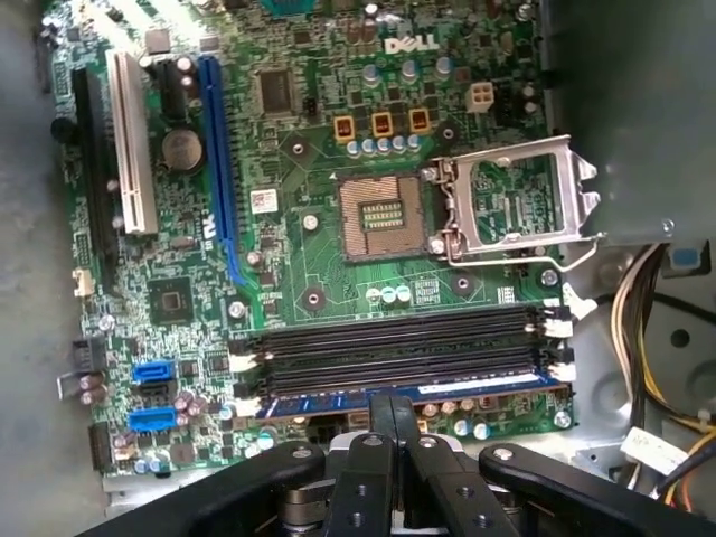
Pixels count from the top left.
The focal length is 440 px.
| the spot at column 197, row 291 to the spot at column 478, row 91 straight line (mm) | 169 |
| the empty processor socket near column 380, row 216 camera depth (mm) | 220 |
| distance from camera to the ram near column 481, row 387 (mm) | 194 |
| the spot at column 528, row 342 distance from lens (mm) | 218 |
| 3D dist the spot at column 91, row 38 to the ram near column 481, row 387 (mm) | 253 |
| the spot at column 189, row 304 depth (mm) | 222 |
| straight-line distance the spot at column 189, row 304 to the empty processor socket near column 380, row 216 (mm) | 106 |
